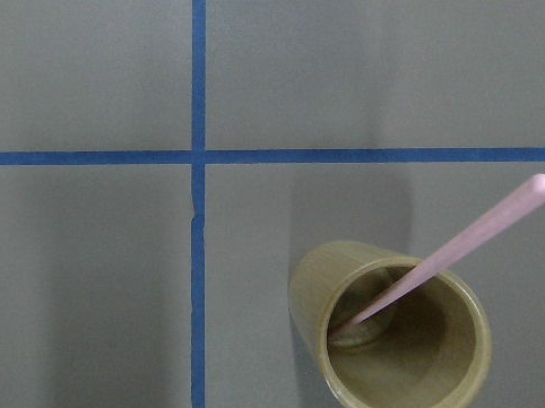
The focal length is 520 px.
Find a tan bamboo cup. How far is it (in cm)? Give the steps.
Pixel: (409, 395)
Edges: (320, 371), (465, 285)
Size in the image = √((465 − 320)² + (371 − 285)²) = 169 px
True size ≈ 8.2 cm
Depth = focal length × true size ÷ size in the image = 520 × 8.2 ÷ 169 = 25.2 cm
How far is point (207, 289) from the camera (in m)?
0.383
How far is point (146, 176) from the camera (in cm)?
39.0
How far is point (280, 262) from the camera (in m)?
0.382
